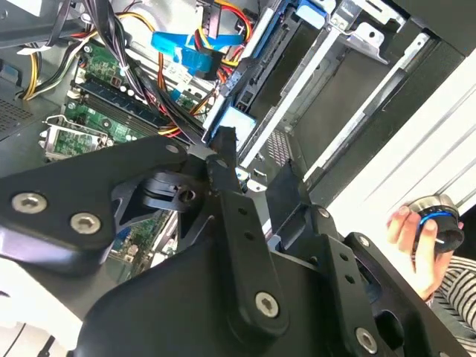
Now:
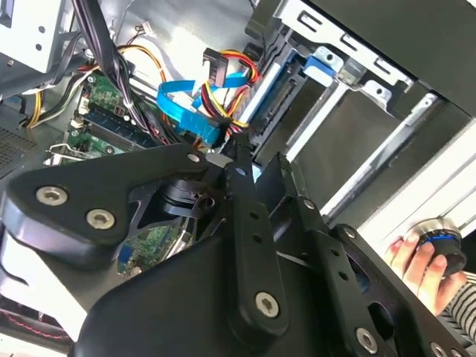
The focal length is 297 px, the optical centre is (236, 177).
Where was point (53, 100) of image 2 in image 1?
[49, 71]
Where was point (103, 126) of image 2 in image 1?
[100, 95]
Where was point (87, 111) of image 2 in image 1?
[83, 80]
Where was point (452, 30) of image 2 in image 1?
out of view
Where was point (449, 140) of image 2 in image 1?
[442, 82]
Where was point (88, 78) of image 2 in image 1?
[85, 47]
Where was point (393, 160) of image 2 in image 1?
[386, 104]
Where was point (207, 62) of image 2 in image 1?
[200, 8]
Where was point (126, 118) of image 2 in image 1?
[123, 89]
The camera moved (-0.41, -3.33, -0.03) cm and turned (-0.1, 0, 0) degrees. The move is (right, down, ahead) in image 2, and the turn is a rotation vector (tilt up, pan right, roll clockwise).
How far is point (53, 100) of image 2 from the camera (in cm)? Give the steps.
In image 1: (49, 71)
Lens distortion: small
Without the rotation = (49, 71) rotated by (0.1, 0, 0) degrees = (49, 70)
Parallax in y = 70 - 100 = -30 px
Pixels from centre = 70 - 177 = -107 px
Depth = (focal length · move down - pixels from centre · move ahead) / parallax = (297 · (-3.33) - (-107) · (-0.03)) / (-30) = (-989.01 - 3.21) / (-30) = -992.22 / (-30) = 33.1 cm
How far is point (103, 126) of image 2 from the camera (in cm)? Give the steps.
In image 1: (100, 95)
Lens distortion: small
Without the rotation = (100, 95) rotated by (0.1, 0, 0) degrees = (100, 94)
Parallax in y = 94 - 126 = -32 px
Pixels from centre = 94 - 177 = -83 px
Depth = (focal length · move down - pixels from centre · move ahead) / parallax = (297 · (-3.33) - (-83) · (-0.03)) / (-32) = (-989.01 - 2.49) / (-32) = -991.5 / (-32) = 31.0 cm
